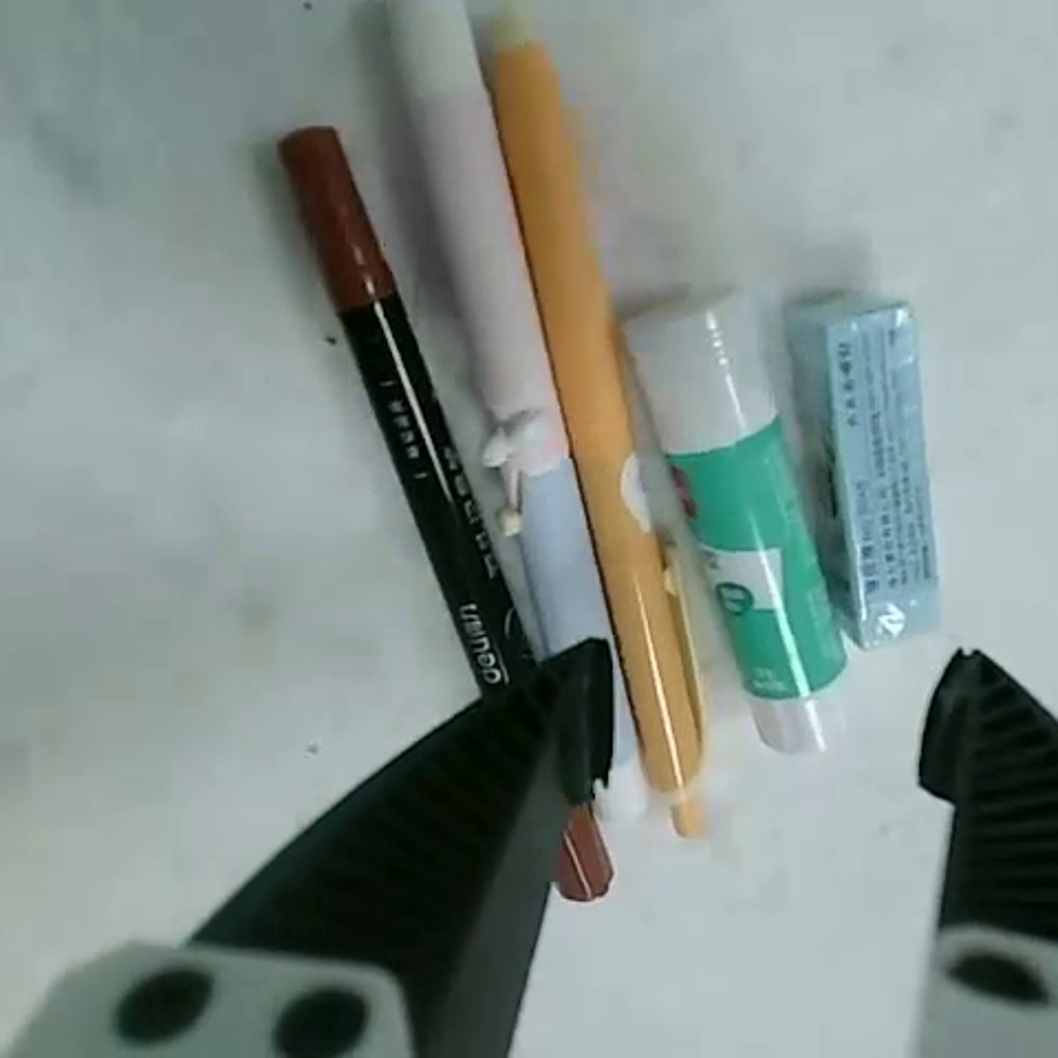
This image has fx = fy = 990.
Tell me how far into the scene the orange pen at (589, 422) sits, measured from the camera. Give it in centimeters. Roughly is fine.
16 cm

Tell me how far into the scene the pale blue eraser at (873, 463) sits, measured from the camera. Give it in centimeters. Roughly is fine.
17 cm

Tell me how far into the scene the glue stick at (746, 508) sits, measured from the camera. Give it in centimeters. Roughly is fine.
17 cm

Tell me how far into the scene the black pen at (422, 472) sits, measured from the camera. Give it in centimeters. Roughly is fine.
16 cm

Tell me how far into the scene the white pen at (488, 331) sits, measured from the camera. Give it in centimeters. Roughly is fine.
16 cm

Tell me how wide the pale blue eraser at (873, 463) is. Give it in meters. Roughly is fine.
0.02 m

